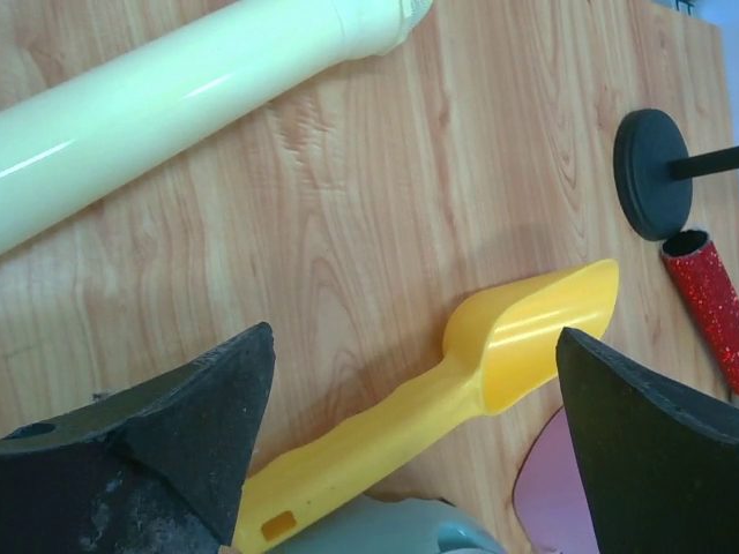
Checking: how far is point column 271, row 84 from point column 479, row 427, in millimeters?
approx 203mm
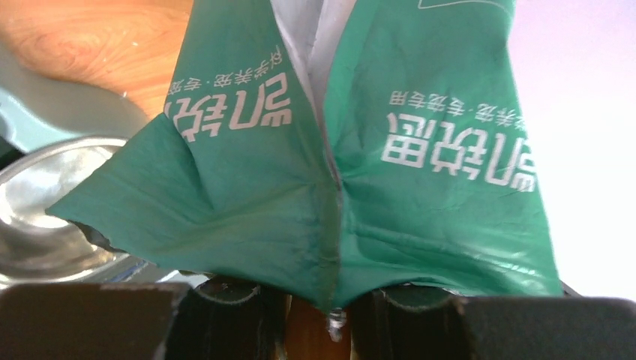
Checking: how far is point column 449, row 225 from point column 339, row 114, in millimeters?
approx 48mm
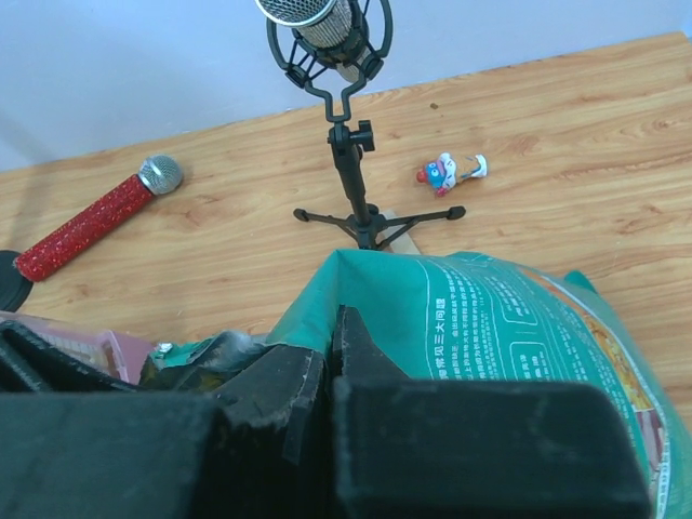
Checking: how far is point column 464, row 241 from point column 269, row 369, in millimeters?
approx 448mm
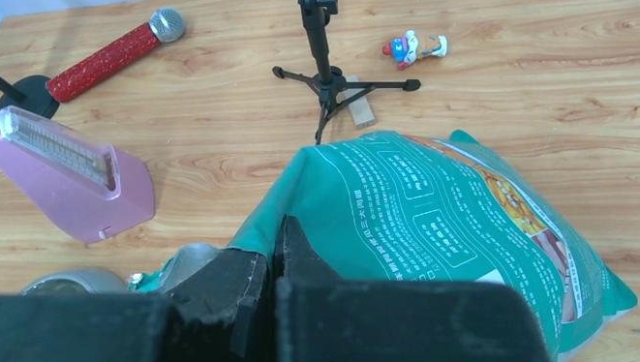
Checking: how far is point column 469, row 273 from point column 517, row 145, in millimeters?
approx 373mm
